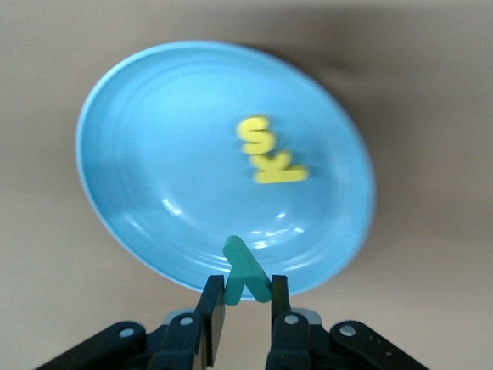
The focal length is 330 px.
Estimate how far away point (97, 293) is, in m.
0.330
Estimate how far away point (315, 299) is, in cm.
28.3
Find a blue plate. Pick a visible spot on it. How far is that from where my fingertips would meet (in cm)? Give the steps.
Where the fingertips would meet: pixel (246, 294), depth: about 16.4 cm
Blue plate: pixel (163, 157), depth: about 22.5 cm
Ahead = object depth - fingertip depth = 22.5 - 16.4 = 6.1 cm
Right of the fingertips: about -6.1 cm
Down from the fingertips: about -7.1 cm
Distance = sqrt(ahead^2 + right^2 + down^2) = sqrt(6.1^2 + (-6.1)^2 + (-7.1)^2) = 11.2 cm
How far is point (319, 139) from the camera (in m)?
0.196
